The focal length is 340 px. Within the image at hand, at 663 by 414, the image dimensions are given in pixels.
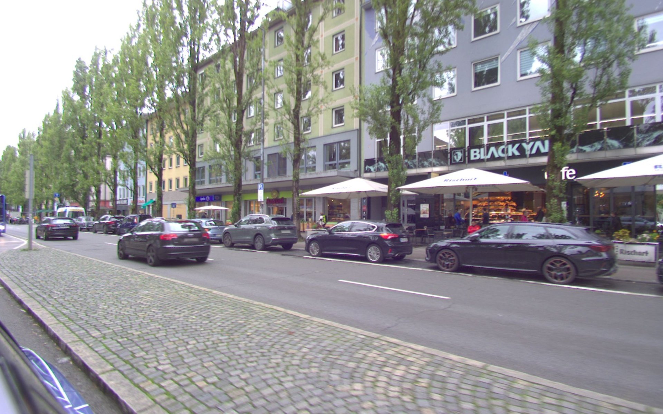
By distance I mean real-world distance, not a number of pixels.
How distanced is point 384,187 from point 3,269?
15937mm

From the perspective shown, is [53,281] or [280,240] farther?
[280,240]

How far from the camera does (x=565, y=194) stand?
12.5 meters

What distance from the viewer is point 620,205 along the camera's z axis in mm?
15960

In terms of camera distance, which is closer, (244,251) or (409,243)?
(409,243)

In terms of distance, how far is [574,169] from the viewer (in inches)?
659

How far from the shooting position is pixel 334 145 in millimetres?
27386

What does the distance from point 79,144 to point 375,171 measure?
5100cm

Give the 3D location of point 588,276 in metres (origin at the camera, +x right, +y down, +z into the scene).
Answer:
(5.93, 1.55, 7.79)

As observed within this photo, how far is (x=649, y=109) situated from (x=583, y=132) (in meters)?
10.4

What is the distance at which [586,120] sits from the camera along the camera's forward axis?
12332mm

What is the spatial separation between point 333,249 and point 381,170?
1125 centimetres

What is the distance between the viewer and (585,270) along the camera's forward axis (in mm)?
7857

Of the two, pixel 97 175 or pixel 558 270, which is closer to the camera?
pixel 558 270

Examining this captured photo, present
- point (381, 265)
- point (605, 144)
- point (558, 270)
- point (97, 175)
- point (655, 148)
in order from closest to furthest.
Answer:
point (558, 270), point (381, 265), point (655, 148), point (605, 144), point (97, 175)

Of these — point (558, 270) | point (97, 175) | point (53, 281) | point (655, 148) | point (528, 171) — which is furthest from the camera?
point (97, 175)

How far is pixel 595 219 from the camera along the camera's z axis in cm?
1656

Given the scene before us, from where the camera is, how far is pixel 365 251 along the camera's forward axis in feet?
38.3

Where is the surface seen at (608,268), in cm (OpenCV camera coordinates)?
(614, 132, 749)

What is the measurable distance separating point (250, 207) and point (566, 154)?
2864 centimetres

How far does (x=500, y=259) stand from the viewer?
29.0 feet

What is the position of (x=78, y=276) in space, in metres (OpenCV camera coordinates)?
(-5.46, 1.53, 7.61)

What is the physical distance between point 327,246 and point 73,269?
7679mm
